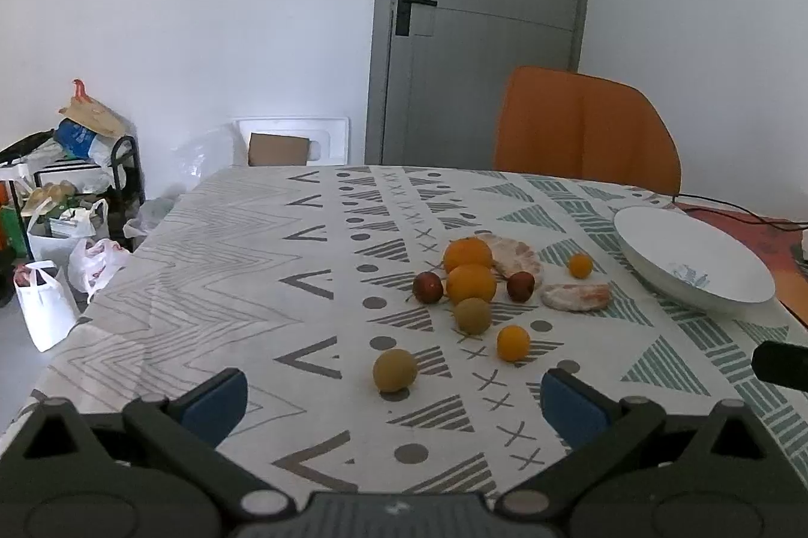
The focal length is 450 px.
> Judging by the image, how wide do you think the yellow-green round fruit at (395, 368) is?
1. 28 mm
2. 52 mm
1
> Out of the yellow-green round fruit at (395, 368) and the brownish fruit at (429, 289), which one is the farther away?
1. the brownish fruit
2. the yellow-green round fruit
1
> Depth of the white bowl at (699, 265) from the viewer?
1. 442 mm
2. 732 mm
1
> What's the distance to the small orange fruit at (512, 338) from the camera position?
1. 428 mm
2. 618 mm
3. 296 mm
3
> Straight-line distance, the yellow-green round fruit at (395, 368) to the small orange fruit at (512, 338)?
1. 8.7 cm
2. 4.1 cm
1
